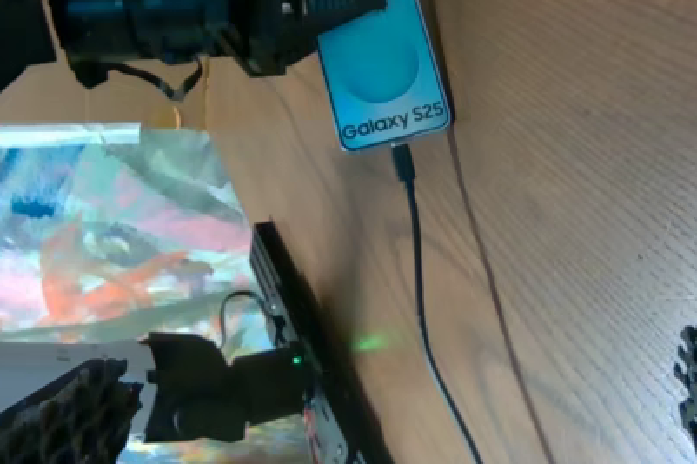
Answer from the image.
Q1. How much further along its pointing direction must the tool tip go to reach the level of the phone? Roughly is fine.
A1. 27 centimeters

